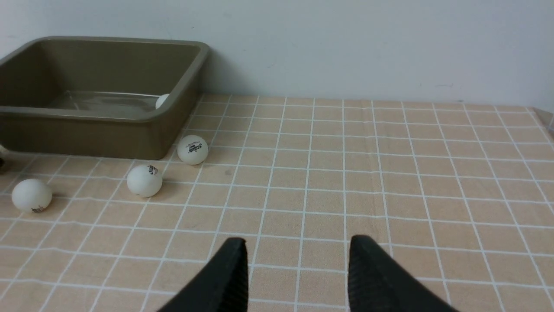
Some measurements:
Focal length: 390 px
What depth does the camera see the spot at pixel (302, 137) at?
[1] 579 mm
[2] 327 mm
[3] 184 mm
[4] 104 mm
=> [1] 579 mm
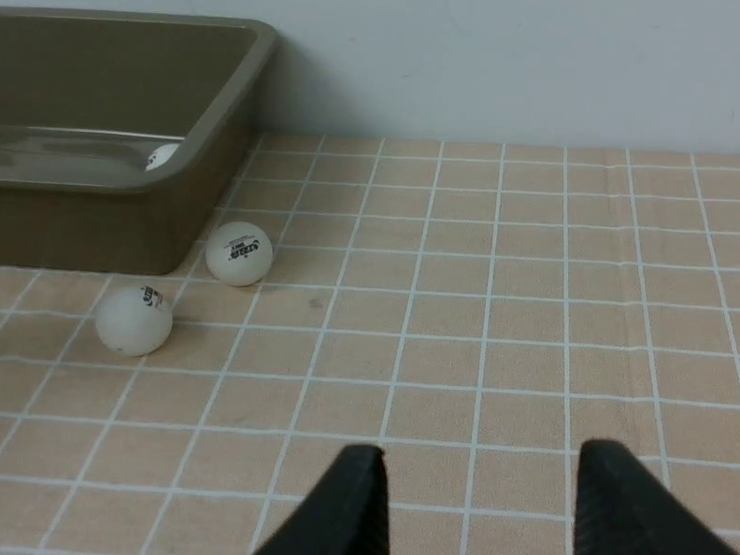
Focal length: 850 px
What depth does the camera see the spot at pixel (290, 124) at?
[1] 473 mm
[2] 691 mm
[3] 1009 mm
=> [2] 691 mm
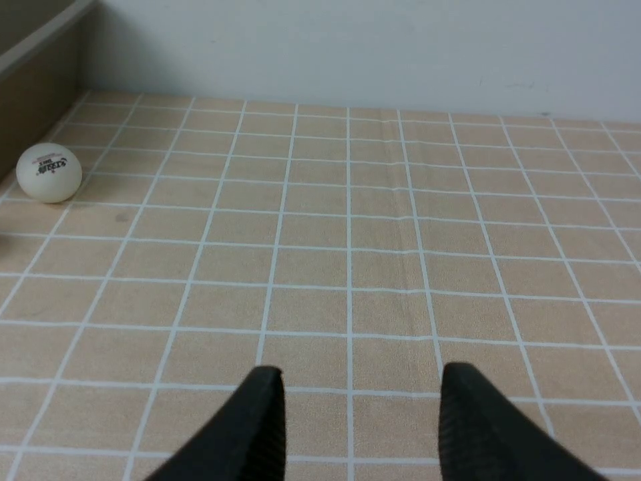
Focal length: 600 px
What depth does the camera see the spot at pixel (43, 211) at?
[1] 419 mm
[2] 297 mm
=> [1] 419 mm
